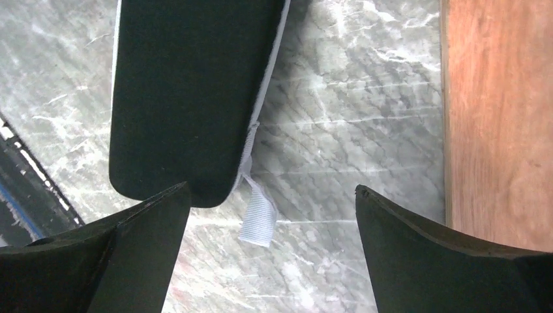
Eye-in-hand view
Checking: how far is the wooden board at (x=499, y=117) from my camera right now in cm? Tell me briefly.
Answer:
I'd say 14.6 cm.
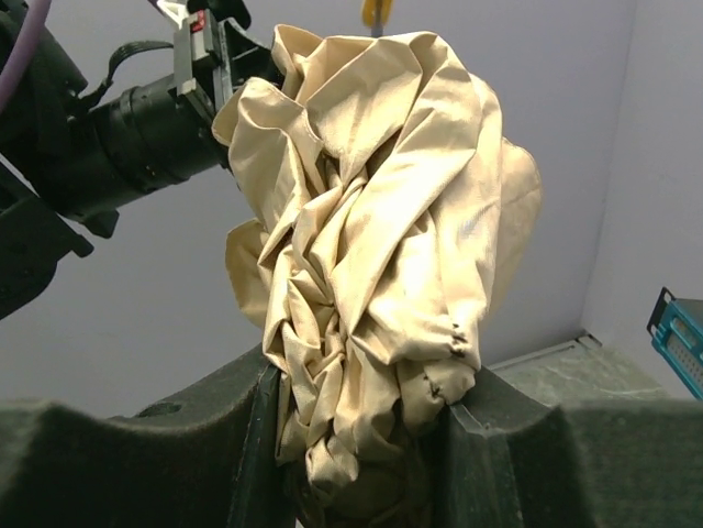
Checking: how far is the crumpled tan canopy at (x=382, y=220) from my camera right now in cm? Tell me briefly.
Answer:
I'd say 10.5 cm.
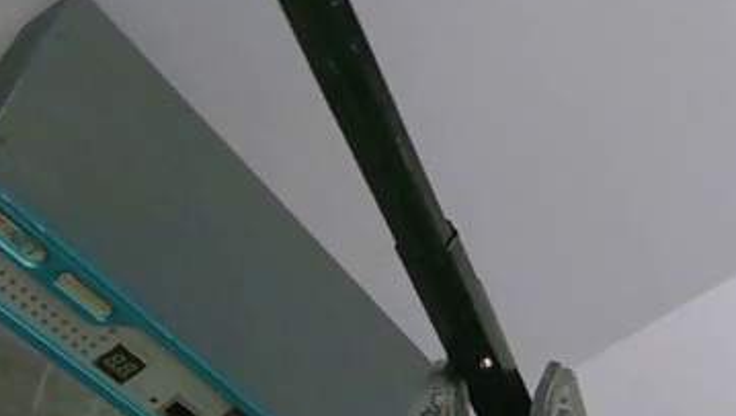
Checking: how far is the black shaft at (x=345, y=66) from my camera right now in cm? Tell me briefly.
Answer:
I'd say 11.5 cm.
